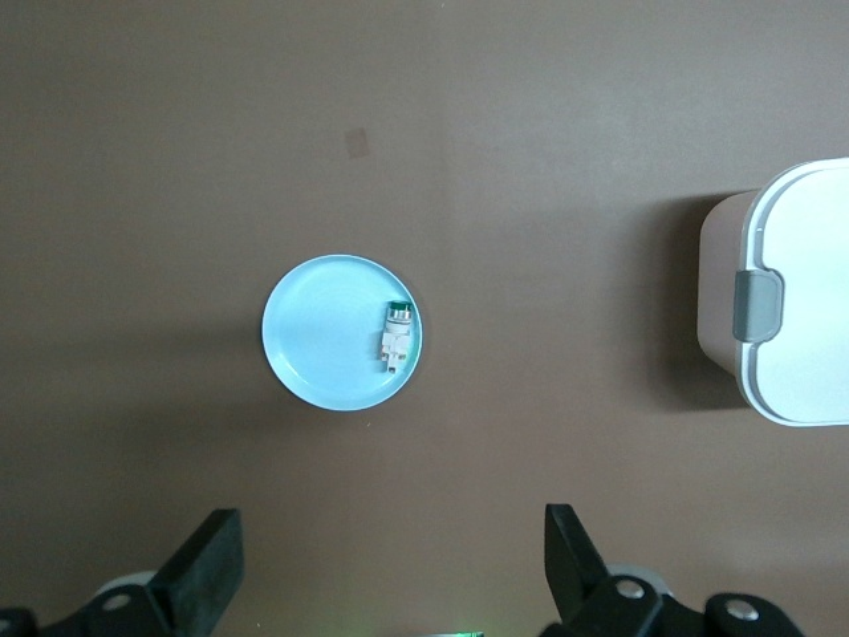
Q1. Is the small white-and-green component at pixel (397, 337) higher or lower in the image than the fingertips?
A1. Higher.

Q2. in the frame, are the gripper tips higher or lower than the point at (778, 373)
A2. Lower.

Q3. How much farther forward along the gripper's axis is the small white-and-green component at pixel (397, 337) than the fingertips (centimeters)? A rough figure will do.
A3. Approximately 42 cm.

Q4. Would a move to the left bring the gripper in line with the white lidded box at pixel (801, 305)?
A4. no

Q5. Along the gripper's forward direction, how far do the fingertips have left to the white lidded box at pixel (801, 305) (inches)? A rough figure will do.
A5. About 11 in.

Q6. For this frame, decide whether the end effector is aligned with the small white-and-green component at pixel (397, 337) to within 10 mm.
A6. no

